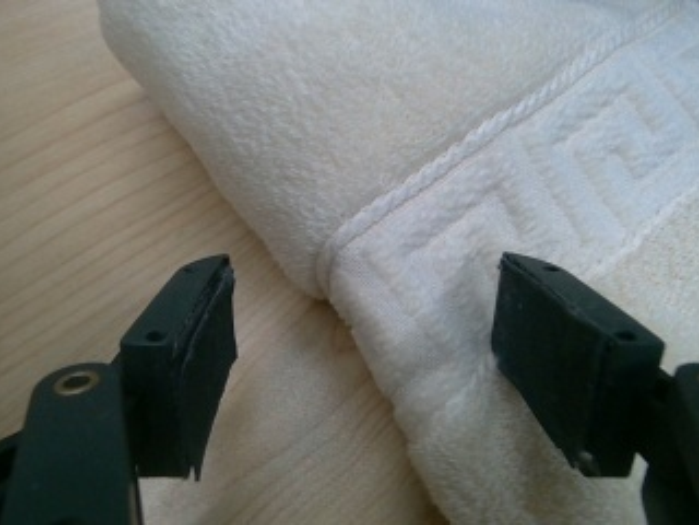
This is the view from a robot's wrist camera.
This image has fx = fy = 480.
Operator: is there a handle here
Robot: no
Operator: At which pixel can you see the folded white towel, and how far away, in m? (Use "null" if it's out of view.)
Robot: <549, 206>, 0.121 meters
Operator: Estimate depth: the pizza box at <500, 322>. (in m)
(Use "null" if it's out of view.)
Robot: null
Operator: The spot at pixel <322, 482> and the spot at pixel <180, 368>: which one is nearer to the camera?
Robot: the spot at pixel <180, 368>
Operator: Of the spot at pixel <158, 453> and the spot at pixel <411, 222>, which sits deeper in the scene?
Robot: the spot at pixel <411, 222>
